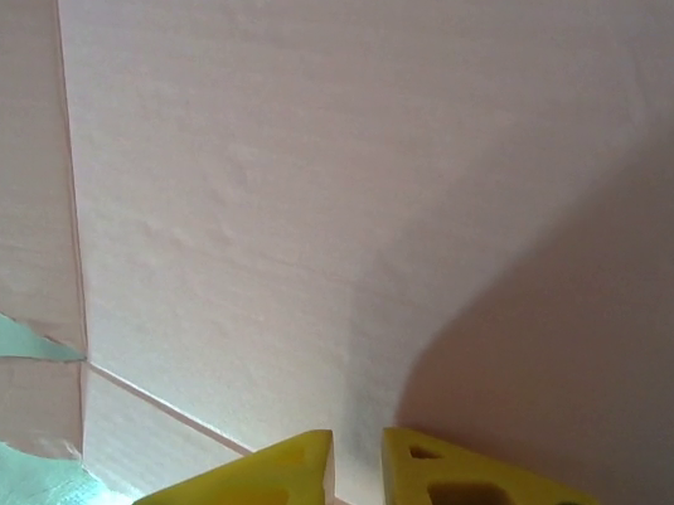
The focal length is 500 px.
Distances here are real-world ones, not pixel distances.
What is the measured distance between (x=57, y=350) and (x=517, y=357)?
4.85 inches

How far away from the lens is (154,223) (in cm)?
10.9

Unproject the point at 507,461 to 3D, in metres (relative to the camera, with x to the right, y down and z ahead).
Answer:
(0.029, 0.036, 0.083)

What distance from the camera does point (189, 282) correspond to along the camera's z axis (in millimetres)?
108

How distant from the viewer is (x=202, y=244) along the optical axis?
0.104 meters

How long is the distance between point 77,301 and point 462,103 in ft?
0.354

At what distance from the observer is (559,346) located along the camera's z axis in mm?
75

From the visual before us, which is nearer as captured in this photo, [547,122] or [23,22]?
[547,122]

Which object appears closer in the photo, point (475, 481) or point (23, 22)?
point (475, 481)

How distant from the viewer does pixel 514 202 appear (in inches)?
2.91

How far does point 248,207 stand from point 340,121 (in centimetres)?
2.5

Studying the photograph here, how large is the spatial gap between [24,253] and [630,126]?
0.476ft

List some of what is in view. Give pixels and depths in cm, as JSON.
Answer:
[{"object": "card", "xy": [329, 155], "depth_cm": 8.7}]

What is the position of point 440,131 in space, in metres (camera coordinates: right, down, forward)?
(0.016, -0.019, 0.077)

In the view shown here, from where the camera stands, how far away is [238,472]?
72 millimetres

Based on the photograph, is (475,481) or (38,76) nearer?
(475,481)

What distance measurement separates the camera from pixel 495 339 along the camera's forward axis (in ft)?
0.261

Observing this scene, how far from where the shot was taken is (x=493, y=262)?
0.077 metres
